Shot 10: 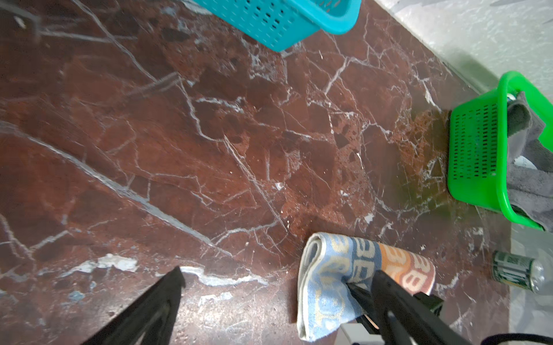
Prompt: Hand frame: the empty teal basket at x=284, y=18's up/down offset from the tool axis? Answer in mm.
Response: up 130

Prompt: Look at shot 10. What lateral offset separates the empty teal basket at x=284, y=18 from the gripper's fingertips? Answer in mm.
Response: right 12

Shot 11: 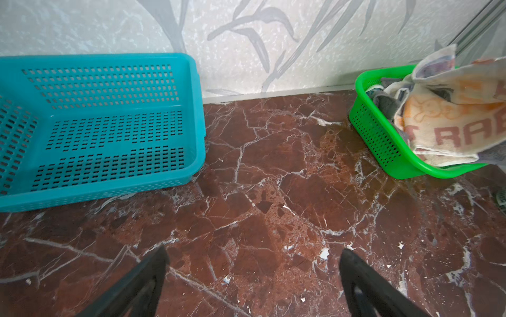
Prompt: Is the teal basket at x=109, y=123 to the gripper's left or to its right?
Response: left

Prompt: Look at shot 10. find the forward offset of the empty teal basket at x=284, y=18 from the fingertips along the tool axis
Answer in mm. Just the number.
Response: 180

